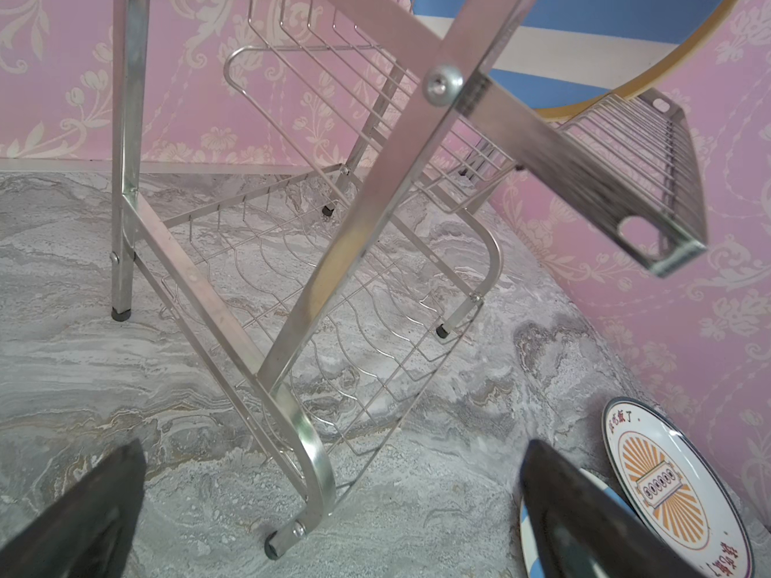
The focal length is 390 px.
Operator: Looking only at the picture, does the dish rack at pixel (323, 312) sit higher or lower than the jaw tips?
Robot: higher
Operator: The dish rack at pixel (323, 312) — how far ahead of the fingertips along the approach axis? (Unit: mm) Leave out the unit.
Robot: 75
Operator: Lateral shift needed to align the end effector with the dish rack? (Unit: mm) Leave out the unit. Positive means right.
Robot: -4
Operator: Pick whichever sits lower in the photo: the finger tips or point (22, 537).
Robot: point (22, 537)
